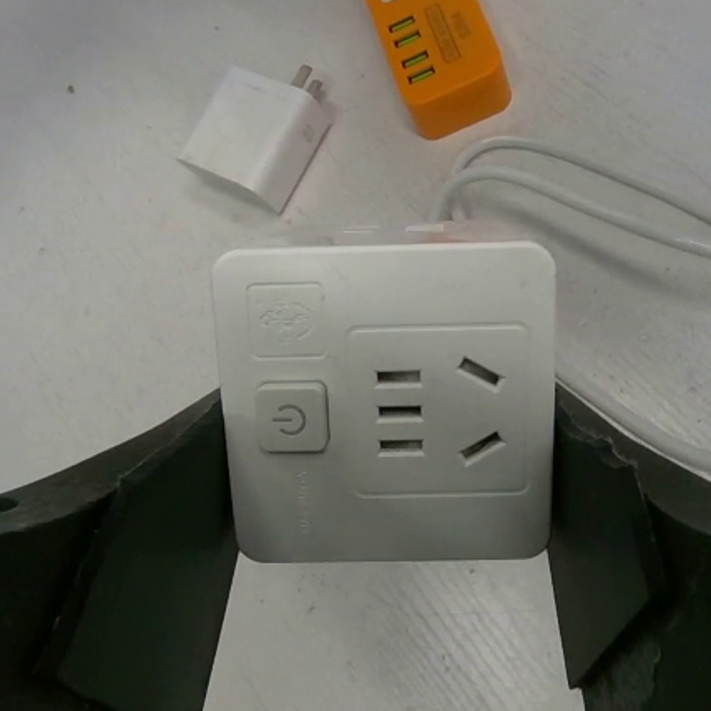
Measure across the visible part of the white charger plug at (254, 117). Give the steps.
True size ≈ 5.8 cm
Edge pixels: (213, 95), (317, 152)
Size in pixels = √((317 − 213)² + (152 − 95)²) = 119 px
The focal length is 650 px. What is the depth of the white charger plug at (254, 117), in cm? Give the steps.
Depth = focal length × true size ÷ size in pixels = 650 × 5.8 ÷ 119 = 31.7 cm
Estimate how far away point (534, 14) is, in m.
0.323
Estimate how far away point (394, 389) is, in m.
0.111
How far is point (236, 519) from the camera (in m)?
0.117
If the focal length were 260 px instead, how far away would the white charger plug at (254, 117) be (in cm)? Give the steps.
Depth = focal length × true size ÷ size in pixels = 260 × 5.8 ÷ 119 = 12.7 cm
